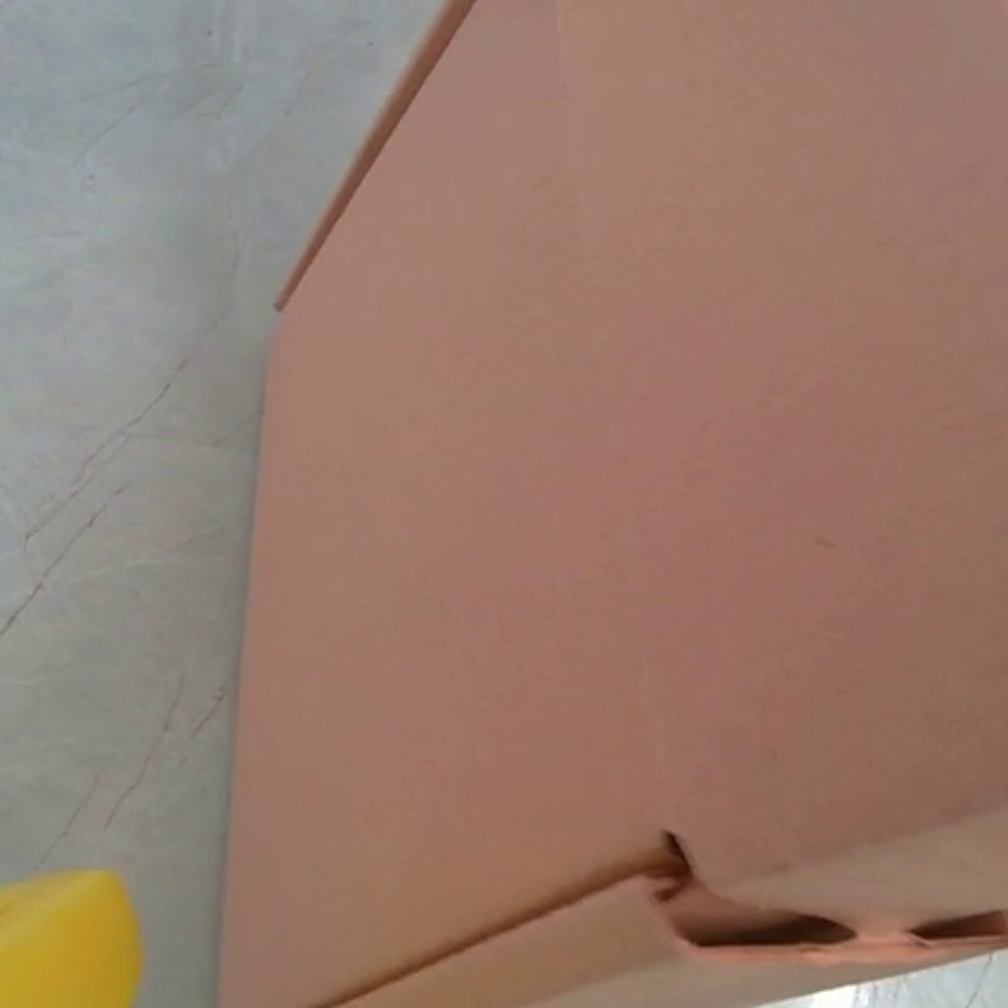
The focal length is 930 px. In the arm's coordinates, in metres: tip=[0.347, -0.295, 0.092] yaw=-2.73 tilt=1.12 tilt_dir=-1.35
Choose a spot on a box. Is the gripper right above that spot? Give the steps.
Box: pixel (748, 474)
Spot straight below the gripper: (600, 922)
Gap right in the image: about -0.005 m (measured in the arm's xy plane; from this camera angle, the point appears right of the landing spot)
Gap up in the image: about 0.022 m
Image right, in the arm's axes = (cos(yaw), sin(yaw)) = (cos(-2.73), sin(-2.73)) = (-0.916, -0.400)
Image up, in the arm's axes = (-sin(yaw), cos(yaw)) = (0.400, -0.916)
Move = gap right * image right + gap up * image up = -0.005 * (-0.916, -0.400) + 0.022 * (0.400, -0.916) = (0.013, -0.018) m
New position = tip + move = (0.347, -0.295) + (0.013, -0.018) = (0.360, -0.313) m
Length of the move = sqrt(0.013^2 + (-0.018)^2) = 0.022 m
Lined up (within 0.02 m)? 0.022 >= 0.02, so no
